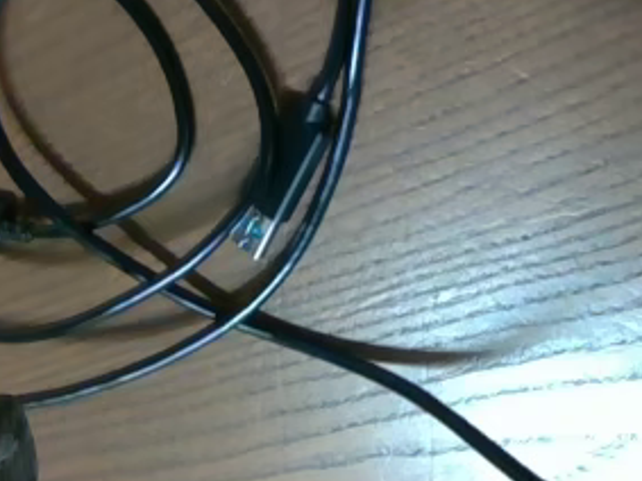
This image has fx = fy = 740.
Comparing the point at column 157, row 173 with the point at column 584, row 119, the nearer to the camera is the point at column 584, row 119.
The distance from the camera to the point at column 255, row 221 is 20 cm.
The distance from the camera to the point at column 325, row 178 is 19 cm.
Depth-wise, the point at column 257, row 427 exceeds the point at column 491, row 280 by 3 cm.
